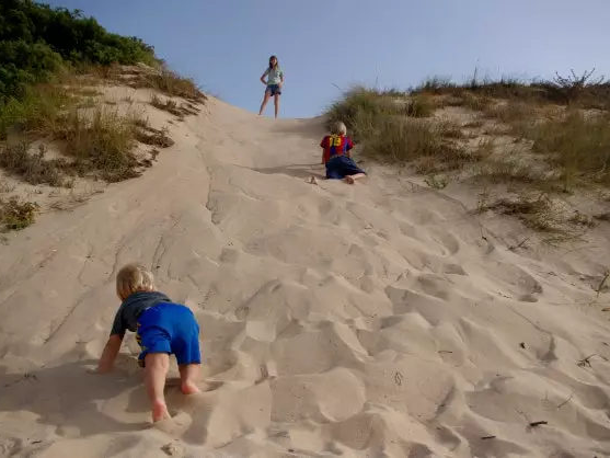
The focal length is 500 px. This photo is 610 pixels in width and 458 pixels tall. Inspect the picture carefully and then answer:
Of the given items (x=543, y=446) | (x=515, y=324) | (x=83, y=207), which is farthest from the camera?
(x=83, y=207)

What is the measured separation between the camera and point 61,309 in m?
3.49

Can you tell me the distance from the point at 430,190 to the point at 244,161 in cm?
254

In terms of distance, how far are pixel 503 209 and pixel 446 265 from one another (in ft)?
4.32

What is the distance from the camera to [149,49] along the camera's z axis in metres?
10.3

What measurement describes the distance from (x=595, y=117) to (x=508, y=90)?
6.88 ft

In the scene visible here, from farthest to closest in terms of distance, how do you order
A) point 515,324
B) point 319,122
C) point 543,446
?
point 319,122 → point 515,324 → point 543,446

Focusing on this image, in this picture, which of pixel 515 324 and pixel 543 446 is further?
pixel 515 324

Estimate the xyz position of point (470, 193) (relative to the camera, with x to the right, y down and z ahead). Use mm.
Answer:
(1817, -391, 5495)

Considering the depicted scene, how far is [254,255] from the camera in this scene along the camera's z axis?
418cm

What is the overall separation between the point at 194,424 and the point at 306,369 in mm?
737

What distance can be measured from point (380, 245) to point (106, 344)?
2.41 metres

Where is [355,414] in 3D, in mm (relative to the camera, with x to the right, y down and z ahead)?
(252, 926, 2509)

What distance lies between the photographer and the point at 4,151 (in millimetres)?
5107

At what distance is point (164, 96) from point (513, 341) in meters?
6.75

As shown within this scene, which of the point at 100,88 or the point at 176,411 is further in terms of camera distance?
the point at 100,88

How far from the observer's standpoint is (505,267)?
420cm

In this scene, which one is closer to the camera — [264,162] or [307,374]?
[307,374]

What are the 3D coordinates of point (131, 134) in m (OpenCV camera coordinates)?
(-2.06, -1.13, 6.03)

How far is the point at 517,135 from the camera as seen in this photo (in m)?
6.93

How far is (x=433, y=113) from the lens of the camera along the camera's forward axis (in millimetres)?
8107

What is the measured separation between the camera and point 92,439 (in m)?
2.19

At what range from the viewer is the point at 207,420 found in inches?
94.5
